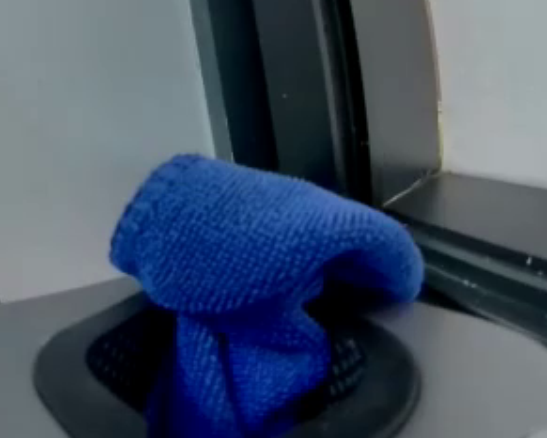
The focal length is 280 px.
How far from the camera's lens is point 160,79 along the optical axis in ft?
0.46

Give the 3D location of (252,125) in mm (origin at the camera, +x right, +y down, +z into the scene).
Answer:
(-10, -46, 135)

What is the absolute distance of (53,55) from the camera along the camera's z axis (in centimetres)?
10.8

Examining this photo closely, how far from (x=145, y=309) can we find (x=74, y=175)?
11.2 centimetres

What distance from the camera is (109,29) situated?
0.12 m

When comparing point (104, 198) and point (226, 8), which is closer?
point (226, 8)

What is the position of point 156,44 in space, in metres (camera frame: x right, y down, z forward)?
(-0.066, -0.097, 0.131)

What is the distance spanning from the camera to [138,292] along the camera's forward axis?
80mm

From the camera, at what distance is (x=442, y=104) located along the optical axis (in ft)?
0.42

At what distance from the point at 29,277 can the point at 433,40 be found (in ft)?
0.90

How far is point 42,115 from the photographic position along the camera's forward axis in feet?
0.39

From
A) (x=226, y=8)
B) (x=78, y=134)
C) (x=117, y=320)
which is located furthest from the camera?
(x=78, y=134)

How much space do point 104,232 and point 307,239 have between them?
0.489 feet

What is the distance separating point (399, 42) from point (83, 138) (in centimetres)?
17.0

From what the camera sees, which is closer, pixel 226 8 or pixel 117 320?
pixel 117 320

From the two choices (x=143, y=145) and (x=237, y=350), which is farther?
(x=143, y=145)

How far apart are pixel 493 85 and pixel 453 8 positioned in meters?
0.04

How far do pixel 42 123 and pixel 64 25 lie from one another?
5.8 centimetres

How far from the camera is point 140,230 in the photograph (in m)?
0.06

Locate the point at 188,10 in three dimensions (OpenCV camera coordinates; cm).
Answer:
(-4.8, -11.9, 12.9)

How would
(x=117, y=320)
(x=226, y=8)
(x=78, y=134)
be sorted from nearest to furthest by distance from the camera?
1. (x=117, y=320)
2. (x=226, y=8)
3. (x=78, y=134)

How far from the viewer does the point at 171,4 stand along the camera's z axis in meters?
0.12

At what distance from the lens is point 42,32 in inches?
3.94
